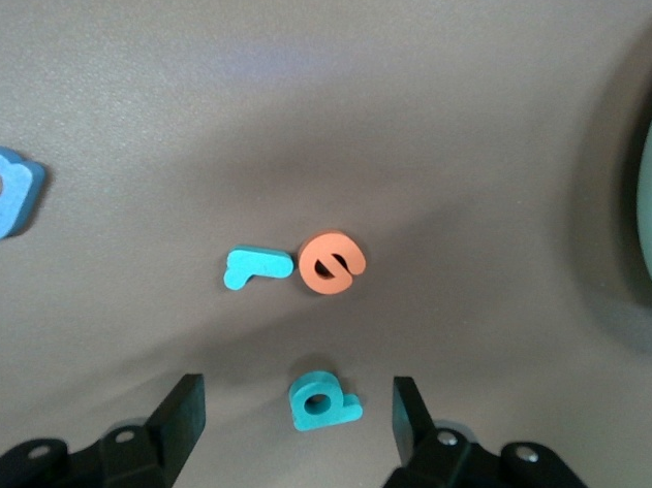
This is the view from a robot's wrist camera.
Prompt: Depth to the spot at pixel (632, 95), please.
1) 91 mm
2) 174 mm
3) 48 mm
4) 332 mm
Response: 2

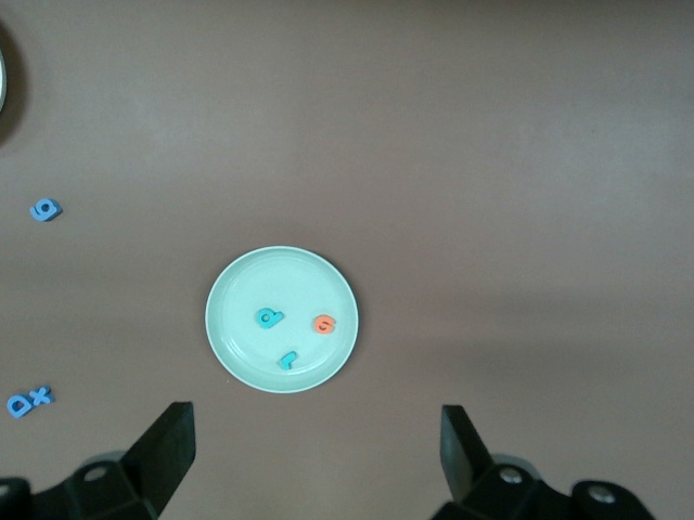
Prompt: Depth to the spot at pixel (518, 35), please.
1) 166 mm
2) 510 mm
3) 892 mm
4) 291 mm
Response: 2

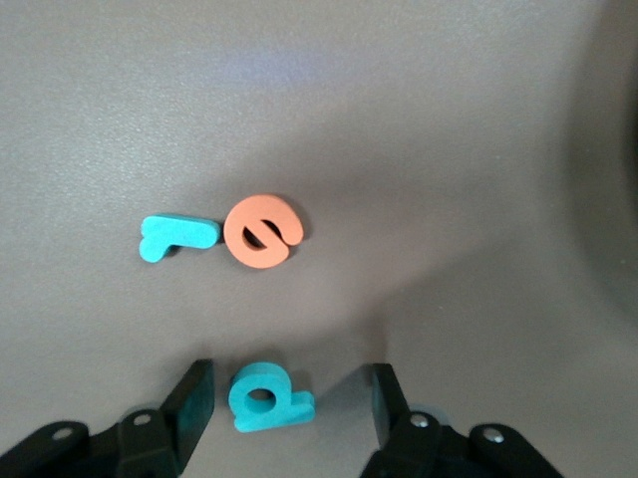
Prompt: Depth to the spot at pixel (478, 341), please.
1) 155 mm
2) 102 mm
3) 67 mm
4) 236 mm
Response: 1

